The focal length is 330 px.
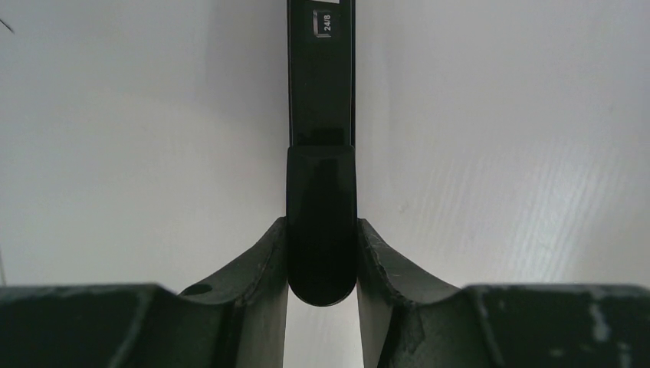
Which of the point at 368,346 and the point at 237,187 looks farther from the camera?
the point at 237,187

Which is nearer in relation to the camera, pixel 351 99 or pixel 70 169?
pixel 351 99

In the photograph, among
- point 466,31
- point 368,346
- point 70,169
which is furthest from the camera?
point 70,169

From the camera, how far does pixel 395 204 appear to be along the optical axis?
19.4 cm

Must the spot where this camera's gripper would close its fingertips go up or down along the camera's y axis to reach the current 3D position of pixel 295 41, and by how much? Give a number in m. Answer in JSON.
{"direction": "up", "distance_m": 0.070}

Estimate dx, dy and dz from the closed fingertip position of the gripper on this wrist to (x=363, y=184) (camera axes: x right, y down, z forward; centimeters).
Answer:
(2.3, -1.9, 4.0)

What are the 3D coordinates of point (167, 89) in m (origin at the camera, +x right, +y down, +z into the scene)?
(-0.084, -0.051, 0.173)

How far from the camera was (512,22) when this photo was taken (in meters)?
0.16

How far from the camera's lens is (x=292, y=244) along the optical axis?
12.9cm

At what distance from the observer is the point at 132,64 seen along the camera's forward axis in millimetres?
169

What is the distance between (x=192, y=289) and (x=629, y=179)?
23.8cm

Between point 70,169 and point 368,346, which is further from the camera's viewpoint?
point 70,169

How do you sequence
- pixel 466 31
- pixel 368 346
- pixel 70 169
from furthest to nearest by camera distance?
pixel 70 169 > pixel 466 31 > pixel 368 346

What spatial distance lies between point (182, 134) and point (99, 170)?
5.4 cm

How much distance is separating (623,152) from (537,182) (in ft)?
0.16

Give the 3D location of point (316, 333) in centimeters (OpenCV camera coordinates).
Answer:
(-0.8, 9.9, 22.3)

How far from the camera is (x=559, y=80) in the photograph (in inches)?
6.81

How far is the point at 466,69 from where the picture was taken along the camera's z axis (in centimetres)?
17.1

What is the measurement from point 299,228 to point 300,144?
0.03 metres

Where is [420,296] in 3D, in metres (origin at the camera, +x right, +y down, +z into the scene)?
(0.018, 0.021, 0.064)

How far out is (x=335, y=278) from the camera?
5.15 inches

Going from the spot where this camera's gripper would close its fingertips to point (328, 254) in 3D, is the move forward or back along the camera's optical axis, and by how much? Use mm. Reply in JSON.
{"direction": "back", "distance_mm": 20}

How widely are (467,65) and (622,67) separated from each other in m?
0.08

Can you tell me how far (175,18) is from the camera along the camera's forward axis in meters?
0.16

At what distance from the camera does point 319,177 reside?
0.407 ft

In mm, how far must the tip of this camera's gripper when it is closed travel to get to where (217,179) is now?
76

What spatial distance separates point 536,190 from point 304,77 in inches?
6.04
